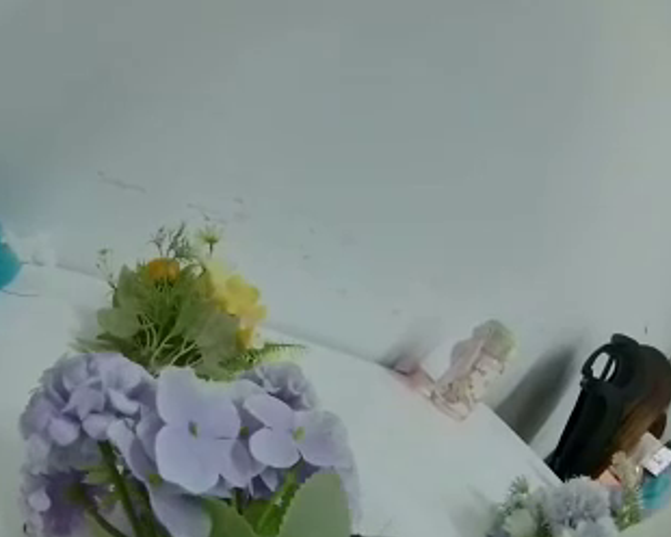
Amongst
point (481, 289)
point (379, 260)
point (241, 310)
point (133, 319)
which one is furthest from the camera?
point (481, 289)

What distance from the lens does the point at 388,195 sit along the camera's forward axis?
1.719 ft

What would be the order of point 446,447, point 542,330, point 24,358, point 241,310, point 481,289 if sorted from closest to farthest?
point 24,358
point 241,310
point 446,447
point 481,289
point 542,330

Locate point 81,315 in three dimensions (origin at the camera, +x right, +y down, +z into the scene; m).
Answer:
(-0.240, 0.031, 0.253)

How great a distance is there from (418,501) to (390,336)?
365mm

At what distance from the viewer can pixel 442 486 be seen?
0.314 metres

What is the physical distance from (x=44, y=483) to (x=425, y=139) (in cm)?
57.8

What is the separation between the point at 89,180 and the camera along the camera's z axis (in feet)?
1.086

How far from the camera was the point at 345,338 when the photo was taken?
1.881 feet

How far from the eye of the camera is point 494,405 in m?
0.897

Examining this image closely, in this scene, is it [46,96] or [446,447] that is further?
[446,447]

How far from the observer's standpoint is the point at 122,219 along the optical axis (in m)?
0.361

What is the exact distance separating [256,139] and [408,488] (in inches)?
16.96

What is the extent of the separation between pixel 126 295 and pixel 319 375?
265 millimetres

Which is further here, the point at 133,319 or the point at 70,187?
the point at 70,187

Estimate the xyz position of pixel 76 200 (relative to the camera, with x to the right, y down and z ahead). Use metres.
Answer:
(-0.298, -0.104, 0.328)

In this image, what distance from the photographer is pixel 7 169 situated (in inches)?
10.88

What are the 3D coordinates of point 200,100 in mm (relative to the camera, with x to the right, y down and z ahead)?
(-146, -208, 371)

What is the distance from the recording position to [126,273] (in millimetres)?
243

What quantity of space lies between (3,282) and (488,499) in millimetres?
600

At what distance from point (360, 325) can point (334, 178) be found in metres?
0.248

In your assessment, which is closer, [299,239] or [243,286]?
[243,286]

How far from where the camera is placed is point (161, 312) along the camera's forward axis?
23.4cm
